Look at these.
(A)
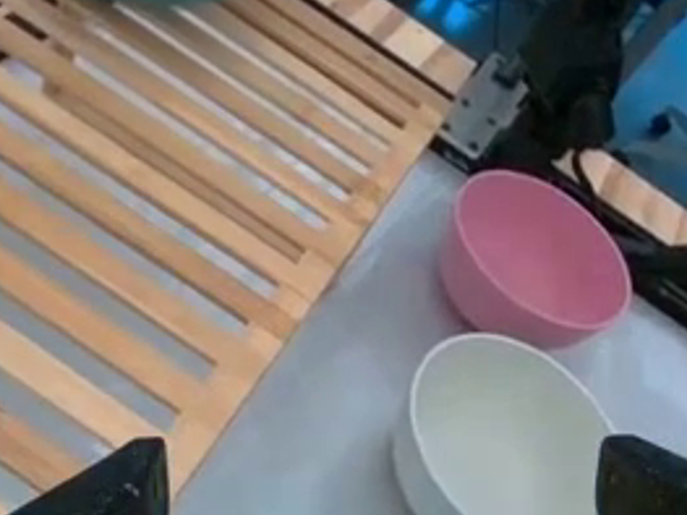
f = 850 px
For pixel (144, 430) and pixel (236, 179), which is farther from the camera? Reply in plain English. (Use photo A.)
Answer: The more distant is pixel (236, 179).
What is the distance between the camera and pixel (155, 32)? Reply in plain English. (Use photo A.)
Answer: Looks like 435 millimeters.
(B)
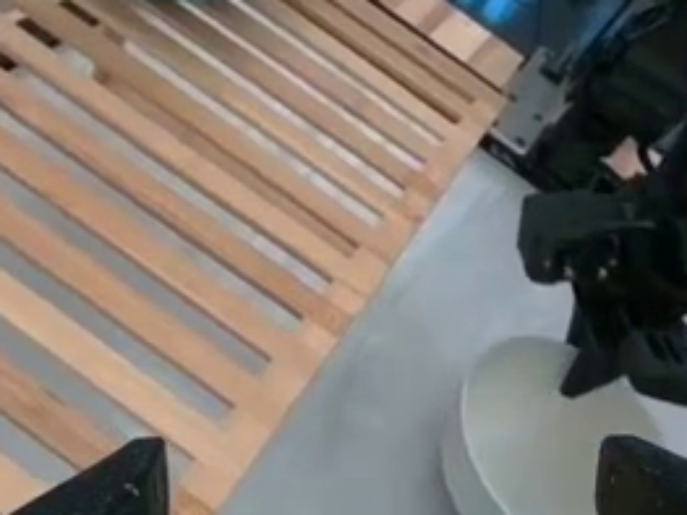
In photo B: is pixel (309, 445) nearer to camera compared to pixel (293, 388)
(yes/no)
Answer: no
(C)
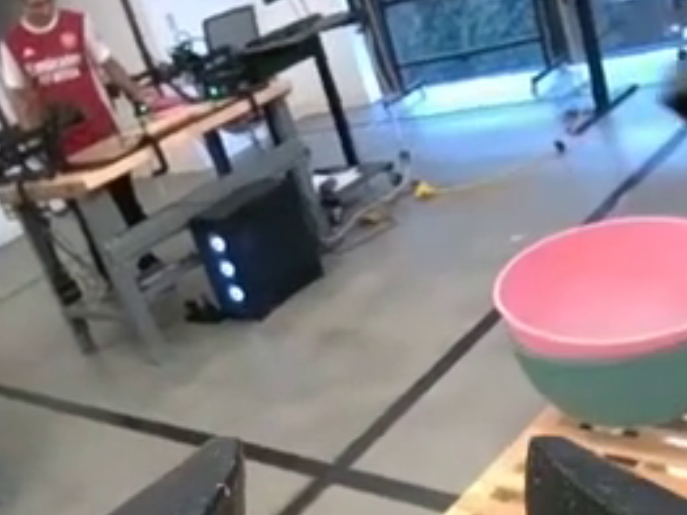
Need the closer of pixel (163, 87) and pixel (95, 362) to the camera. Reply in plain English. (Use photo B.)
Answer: I'd say pixel (95, 362).
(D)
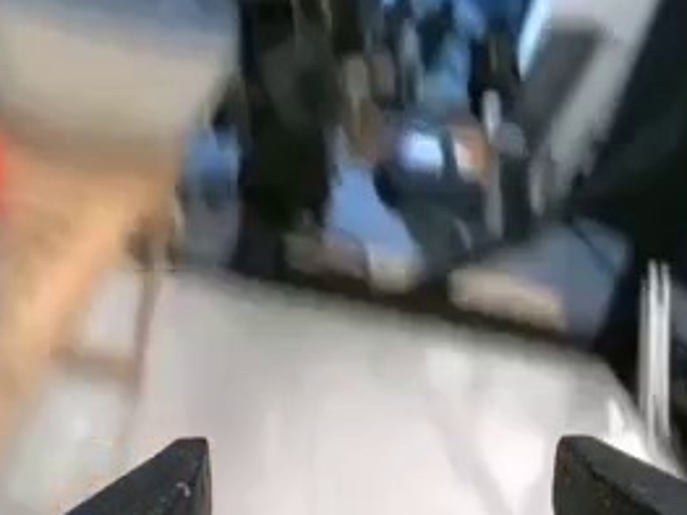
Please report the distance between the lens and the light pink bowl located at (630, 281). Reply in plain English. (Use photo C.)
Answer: 572 millimeters.
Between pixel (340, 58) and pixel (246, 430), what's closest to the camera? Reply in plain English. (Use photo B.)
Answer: I'd say pixel (246, 430).
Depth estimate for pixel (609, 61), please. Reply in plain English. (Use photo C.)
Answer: 5254 millimeters.
